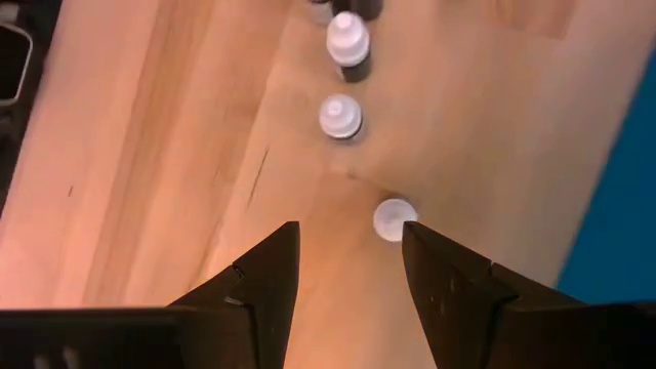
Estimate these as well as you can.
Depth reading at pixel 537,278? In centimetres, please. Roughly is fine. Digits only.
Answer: 16
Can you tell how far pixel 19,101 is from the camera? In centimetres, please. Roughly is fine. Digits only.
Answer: 20
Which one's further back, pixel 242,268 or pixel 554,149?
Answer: pixel 554,149
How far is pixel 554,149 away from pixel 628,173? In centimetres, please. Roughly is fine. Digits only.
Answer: 3
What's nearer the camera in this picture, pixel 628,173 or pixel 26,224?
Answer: pixel 628,173
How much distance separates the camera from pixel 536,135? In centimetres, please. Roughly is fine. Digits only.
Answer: 16
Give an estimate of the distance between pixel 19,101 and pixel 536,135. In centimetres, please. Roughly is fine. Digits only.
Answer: 28
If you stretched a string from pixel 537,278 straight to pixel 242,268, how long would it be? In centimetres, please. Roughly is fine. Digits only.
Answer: 15
